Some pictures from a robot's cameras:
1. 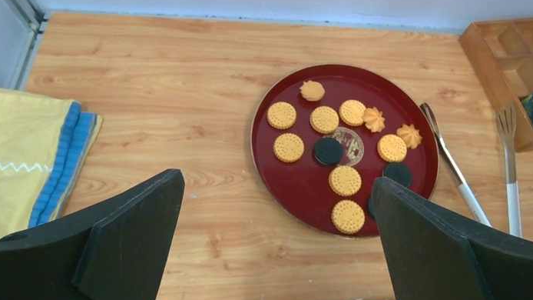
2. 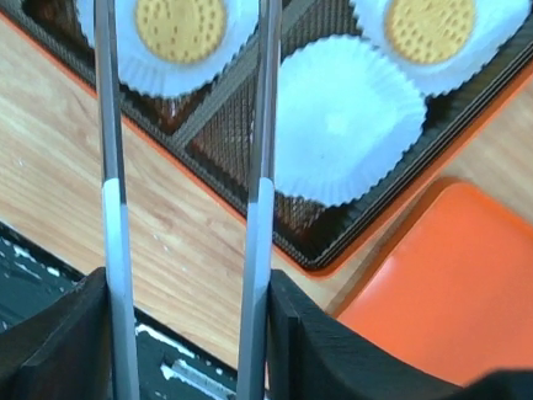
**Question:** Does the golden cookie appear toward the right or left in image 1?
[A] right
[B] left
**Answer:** A

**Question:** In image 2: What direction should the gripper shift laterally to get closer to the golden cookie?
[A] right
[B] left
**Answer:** B

